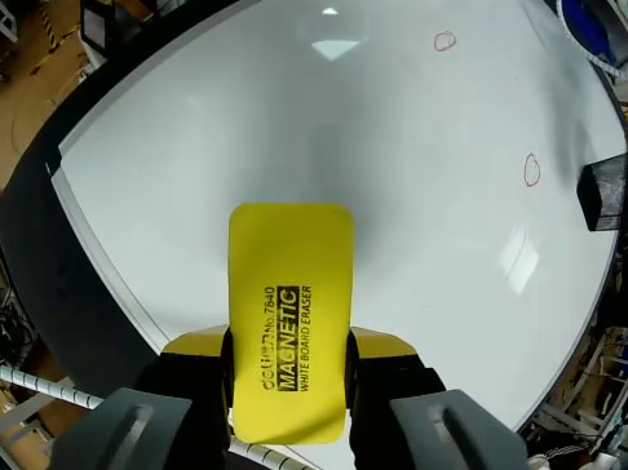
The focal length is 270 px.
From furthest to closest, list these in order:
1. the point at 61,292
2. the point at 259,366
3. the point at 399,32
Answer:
1. the point at 399,32
2. the point at 61,292
3. the point at 259,366

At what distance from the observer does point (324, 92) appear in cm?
18.7

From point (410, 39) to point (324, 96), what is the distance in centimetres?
11.7

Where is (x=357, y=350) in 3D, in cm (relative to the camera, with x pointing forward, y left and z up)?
(8.5, -1.5, -3.9)

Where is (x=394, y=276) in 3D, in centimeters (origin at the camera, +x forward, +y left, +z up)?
(19.1, -5.9, -3.1)

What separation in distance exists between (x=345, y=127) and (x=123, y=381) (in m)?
0.28

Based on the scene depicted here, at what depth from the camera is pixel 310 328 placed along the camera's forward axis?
9.2cm

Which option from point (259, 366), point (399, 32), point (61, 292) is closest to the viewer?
point (259, 366)

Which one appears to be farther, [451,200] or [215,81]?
[451,200]

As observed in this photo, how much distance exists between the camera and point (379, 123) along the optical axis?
191 millimetres

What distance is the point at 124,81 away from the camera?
0.550 ft

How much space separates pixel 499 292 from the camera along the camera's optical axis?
0.666 feet

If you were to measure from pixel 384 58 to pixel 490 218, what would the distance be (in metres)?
0.17

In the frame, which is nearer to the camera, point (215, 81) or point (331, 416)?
point (331, 416)

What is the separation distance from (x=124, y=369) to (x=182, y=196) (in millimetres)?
157

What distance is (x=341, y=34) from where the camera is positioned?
190mm

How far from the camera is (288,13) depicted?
7.28 inches

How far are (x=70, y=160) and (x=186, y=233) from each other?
5.49 inches

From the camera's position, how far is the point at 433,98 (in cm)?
19.8

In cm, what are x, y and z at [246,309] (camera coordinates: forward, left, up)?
(9.1, 2.3, -2.6)

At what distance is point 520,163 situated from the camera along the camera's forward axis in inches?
8.25

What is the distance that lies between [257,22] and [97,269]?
250 millimetres

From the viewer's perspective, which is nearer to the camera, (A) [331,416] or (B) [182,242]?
(A) [331,416]
